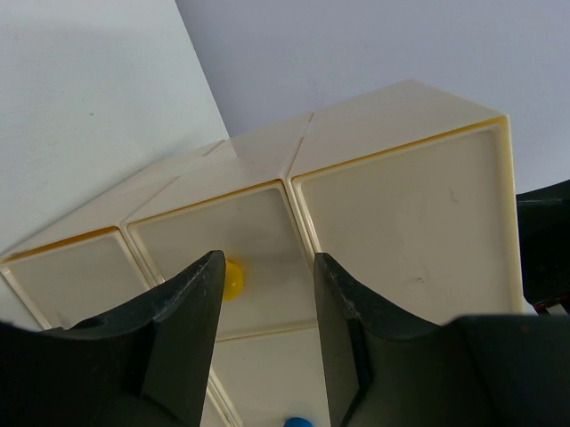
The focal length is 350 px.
(1) Judging by depth only, is the spot at pixel (390, 133) nearer to the viewer than the spot at pixel (342, 40)? (Y/N)
Solution: Y
(2) distance camera the spot at pixel (321, 408)
Solution: 7.8 inches
(3) Say which is more distant from the camera: the spot at pixel (346, 286) or the spot at pixel (289, 92).
Solution: the spot at pixel (289, 92)
(4) How far off is the spot at pixel (342, 40) from the spot at pixel (390, 133)?
Solution: 17.6 inches
(5) Guess how far the spot at pixel (223, 224) is from the lens.
Solution: 6.0 inches
(6) How much distance separates the camera from the spot at pixel (97, 37)?
Solution: 11.7 inches
